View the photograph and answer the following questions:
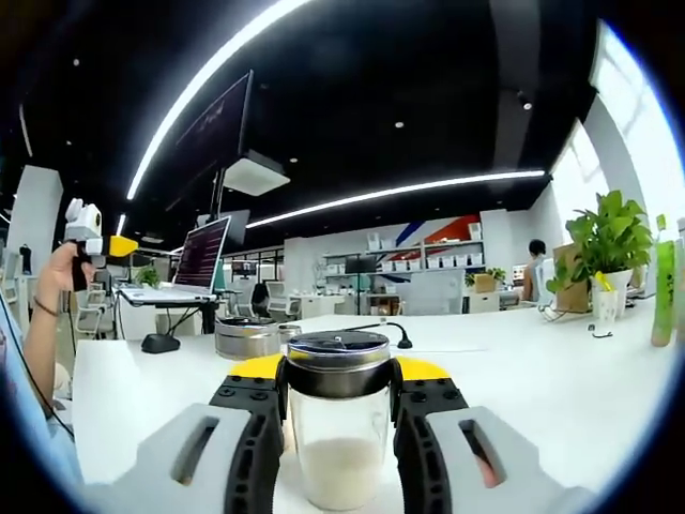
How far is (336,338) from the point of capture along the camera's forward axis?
0.107 m

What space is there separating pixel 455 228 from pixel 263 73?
466.4 centimetres

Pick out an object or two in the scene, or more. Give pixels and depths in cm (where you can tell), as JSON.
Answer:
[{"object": "white table", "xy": [557, 396]}, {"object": "round metal tin", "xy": [246, 337], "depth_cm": 14.3}, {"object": "mouse", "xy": [161, 343], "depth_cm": 34.5}, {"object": "green bottle", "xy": [665, 289]}, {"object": "potted plant", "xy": [605, 241]}, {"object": "clear seasoning bottle", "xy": [339, 455]}]

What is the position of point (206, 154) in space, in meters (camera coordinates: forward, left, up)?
(0.591, 0.440, 0.335)

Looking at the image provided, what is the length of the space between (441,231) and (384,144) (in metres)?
2.811

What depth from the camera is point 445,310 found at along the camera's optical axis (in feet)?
4.288

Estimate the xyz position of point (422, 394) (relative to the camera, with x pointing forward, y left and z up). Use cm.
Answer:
(6.7, -3.0, -5.0)

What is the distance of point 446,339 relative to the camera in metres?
0.519

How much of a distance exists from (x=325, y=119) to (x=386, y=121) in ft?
2.401

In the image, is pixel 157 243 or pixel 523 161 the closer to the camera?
pixel 523 161

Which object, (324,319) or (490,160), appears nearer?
(324,319)

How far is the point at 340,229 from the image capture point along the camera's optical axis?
18.704 ft

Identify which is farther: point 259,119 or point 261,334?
point 259,119

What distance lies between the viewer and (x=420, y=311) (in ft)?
4.739

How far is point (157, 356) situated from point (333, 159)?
329.9 cm

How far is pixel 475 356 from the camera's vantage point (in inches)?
14.00

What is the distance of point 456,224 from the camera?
181.39 inches

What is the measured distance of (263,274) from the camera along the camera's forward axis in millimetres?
5193
